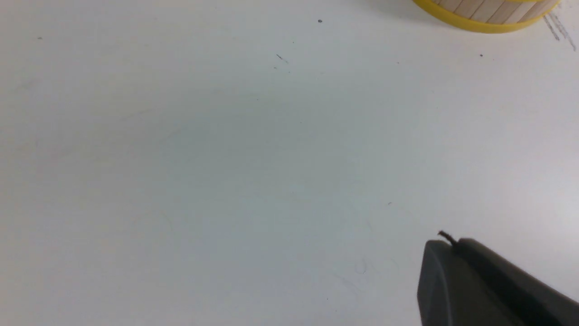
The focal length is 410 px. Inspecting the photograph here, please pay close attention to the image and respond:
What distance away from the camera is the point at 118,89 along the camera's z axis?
378 mm

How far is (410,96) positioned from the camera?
0.42 m

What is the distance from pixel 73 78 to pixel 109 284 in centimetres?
19.0

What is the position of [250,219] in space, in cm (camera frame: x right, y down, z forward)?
(-3.6, 4.5, 35.6)

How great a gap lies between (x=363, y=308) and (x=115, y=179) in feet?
0.78

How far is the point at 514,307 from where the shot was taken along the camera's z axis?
0.09 metres

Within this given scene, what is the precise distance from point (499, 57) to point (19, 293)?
0.51 m

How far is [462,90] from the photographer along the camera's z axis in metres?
0.43

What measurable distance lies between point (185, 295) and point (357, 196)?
17.2 cm

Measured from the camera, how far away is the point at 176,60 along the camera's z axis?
1.296 feet

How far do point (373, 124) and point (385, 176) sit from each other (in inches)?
2.13

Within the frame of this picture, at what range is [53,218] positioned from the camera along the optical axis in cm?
33.6

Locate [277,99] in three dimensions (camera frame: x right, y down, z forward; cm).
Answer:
(-1.5, -6.6, 39.6)

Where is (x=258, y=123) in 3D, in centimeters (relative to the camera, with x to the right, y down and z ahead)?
(-3.2, -4.2, 38.6)

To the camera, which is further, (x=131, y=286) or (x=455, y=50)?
(x=455, y=50)

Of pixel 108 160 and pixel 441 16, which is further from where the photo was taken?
pixel 441 16

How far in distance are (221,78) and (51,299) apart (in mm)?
236

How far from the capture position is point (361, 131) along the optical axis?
40.0 centimetres

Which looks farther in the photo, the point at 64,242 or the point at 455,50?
the point at 455,50

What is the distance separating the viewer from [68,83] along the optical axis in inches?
14.72

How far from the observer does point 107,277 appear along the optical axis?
12.88 inches
